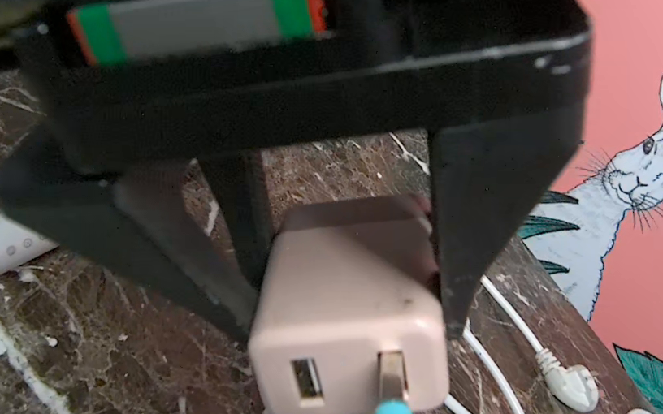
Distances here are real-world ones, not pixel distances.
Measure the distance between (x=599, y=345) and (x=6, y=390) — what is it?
0.531 metres

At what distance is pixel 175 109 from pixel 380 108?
0.025m

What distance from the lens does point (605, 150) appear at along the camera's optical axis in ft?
1.910

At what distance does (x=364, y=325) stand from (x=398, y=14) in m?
0.064

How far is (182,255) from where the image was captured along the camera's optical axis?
0.095 meters

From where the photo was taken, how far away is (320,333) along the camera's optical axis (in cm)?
11.1

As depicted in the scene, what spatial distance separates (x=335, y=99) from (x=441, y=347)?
63 millimetres

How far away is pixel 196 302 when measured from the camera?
0.347ft

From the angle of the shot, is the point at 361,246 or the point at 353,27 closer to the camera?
the point at 353,27

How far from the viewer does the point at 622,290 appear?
1.957 ft

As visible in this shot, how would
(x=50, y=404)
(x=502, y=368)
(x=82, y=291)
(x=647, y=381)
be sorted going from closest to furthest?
(x=50, y=404) < (x=82, y=291) < (x=502, y=368) < (x=647, y=381)

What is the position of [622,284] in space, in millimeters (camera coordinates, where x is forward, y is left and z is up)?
(595, -330, -80)

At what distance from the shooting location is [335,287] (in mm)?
118

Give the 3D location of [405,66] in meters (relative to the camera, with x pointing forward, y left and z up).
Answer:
(0.063, -0.009, 0.016)

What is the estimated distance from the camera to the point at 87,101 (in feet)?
0.230

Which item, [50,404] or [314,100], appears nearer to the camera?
[314,100]

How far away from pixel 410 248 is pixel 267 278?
0.032 metres

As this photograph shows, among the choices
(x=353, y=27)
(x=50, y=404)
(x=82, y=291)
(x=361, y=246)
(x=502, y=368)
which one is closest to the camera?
(x=353, y=27)

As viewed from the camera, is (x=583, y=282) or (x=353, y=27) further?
(x=583, y=282)

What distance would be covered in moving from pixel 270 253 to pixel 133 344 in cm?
18.4

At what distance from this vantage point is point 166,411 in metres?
0.279

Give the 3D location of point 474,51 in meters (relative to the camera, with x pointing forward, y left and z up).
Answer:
(0.061, -0.017, 0.017)

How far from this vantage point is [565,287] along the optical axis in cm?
63.5
